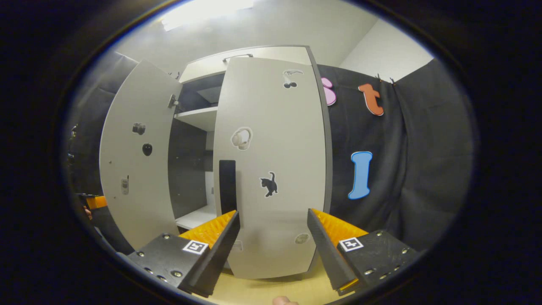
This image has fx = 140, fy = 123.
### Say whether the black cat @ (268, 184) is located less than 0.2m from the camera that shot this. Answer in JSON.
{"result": false}

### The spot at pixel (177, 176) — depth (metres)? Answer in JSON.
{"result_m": 0.430}

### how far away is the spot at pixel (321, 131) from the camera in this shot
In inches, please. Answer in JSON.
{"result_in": 12.3}

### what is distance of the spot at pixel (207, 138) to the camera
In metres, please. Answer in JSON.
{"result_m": 0.665}

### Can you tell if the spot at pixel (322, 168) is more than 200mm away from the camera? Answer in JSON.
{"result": true}

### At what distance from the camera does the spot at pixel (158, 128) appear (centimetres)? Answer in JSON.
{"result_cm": 30.8}

